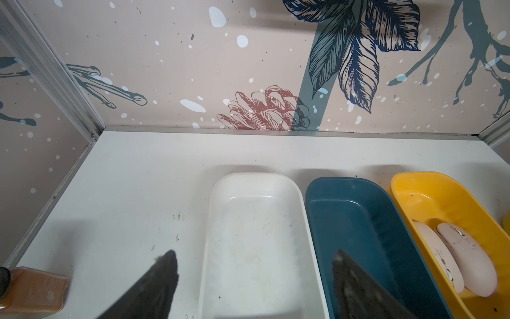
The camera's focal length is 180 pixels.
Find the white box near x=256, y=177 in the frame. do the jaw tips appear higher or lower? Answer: Lower.
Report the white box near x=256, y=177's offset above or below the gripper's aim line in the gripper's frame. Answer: 4.1 inches down.
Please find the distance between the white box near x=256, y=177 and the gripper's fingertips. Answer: Approx. 10.0 inches.
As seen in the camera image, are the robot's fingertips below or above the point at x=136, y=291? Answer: Above.
